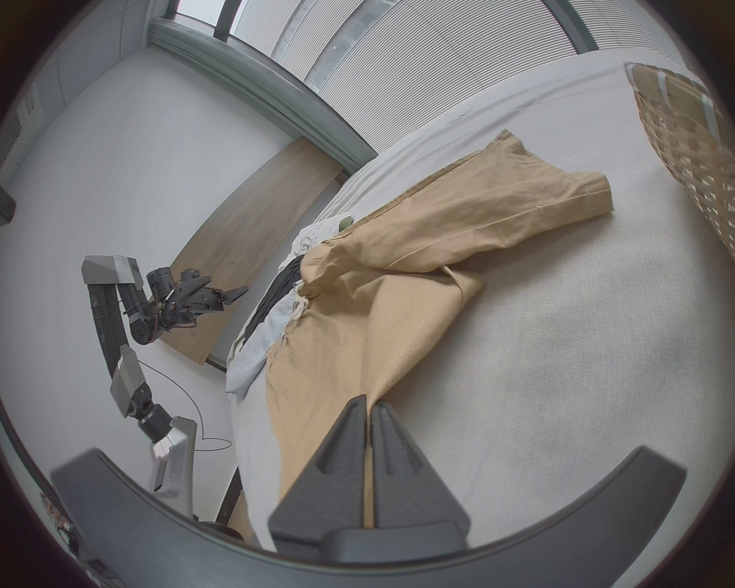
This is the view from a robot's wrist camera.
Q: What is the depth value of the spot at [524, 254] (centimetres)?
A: 12 cm from the camera.
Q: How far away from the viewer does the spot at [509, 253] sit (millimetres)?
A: Close to 128 mm.
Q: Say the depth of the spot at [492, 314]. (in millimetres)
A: That's 117 mm.
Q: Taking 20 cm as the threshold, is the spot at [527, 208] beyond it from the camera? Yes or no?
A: No.
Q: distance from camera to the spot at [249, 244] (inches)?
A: 36 in.
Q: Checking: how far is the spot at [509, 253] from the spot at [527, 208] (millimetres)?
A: ~39 mm
